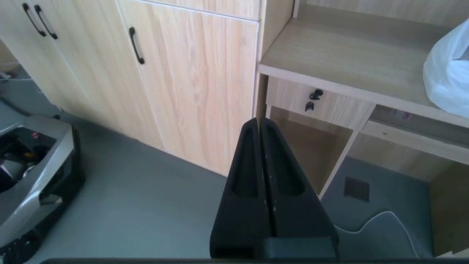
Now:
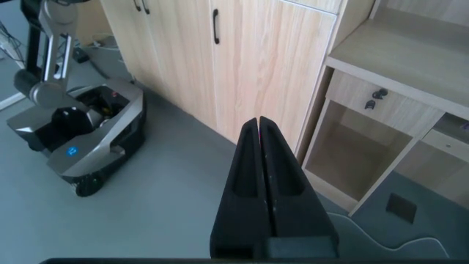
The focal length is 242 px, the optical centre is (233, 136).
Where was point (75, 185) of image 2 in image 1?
[2, 257]
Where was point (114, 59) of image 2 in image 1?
[32, 90]
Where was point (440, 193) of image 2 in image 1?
[385, 167]
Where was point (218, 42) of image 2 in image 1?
[143, 62]
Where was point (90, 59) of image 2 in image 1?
[1, 94]
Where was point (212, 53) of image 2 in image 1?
[139, 74]
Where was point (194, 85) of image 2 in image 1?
[129, 109]
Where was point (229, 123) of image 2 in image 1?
[175, 142]
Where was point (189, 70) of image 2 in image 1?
[119, 93]
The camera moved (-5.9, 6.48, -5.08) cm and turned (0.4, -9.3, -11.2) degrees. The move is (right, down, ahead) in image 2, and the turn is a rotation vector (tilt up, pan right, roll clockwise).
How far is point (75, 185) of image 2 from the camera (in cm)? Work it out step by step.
In image 1: (2, 257)
Lens distortion: small
Without the rotation = (2, 257) rotated by (-0.4, 9.3, 11.2) degrees = (51, 206)
Shift in x = 51 - 75 = -24 px
Pixels from centre = 51 - 233 = -182 px
Depth = (focal length · move right - pixels from centre · move ahead) / shift = (242 · (-5.9) - (-182) · (-5.08)) / (-24) = (-1427.8 - 924.56) / (-24) = -2352.36 / (-24) = 98.0 cm
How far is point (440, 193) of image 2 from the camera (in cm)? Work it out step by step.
In image 1: (385, 167)
Lens distortion: small
Without the rotation = (385, 167) rotated by (-0.4, 9.3, 11.2) degrees = (436, 210)
Shift in y = 210 - 193 = 17 px
Pixels from centre = 210 - 136 = 74 px
Depth = (focal length · move down - pixels from centre · move ahead) / shift = (242 · 6.48 - 74 · (-5.08)) / 17 = (1568.16 - (-375.92)) / 17 = 1944.08 / 17 = 114.4 cm
